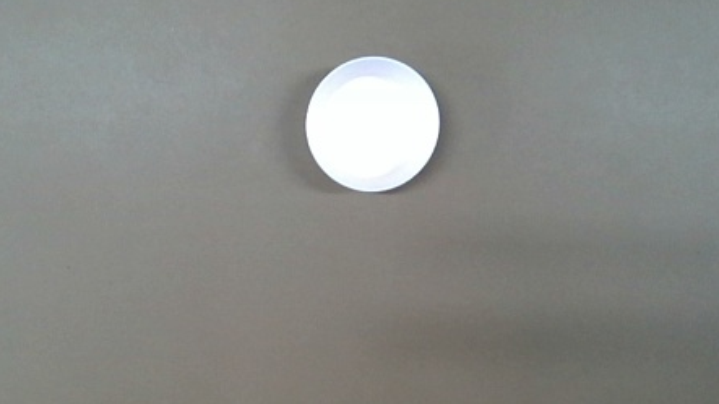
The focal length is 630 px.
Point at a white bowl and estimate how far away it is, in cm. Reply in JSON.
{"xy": [372, 122], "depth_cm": 60.4}
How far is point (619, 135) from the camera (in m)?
0.604
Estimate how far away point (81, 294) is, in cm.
64.4
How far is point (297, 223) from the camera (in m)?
0.626
